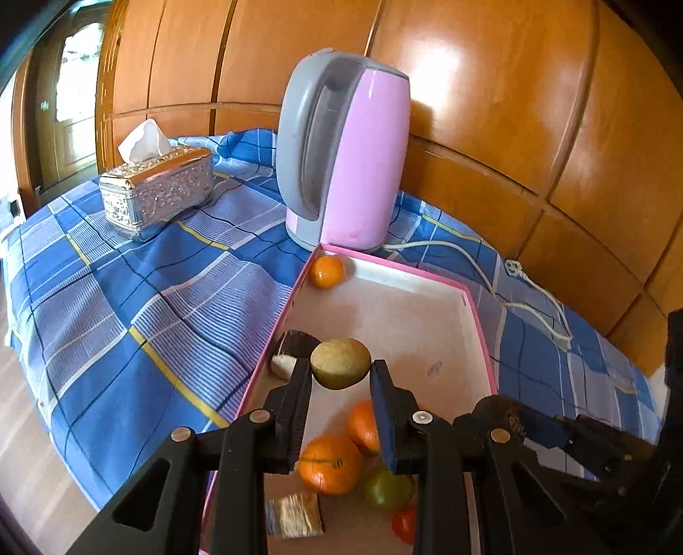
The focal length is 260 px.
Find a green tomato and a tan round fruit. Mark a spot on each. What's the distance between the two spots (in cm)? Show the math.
Green tomato: at (387, 492), depth ≈ 11.5 cm
Tan round fruit: at (340, 363), depth ≈ 10.7 cm
Gap across the image ≈ 8.6 cm
Depth gap = 11.5 - 10.7 = 0.8 cm
Total distance = √(gap across the image² + depth gap²) = √(8.6² + 0.8²) = 8.6 cm
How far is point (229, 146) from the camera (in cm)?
50.2
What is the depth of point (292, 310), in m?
0.223
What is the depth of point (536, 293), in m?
0.373
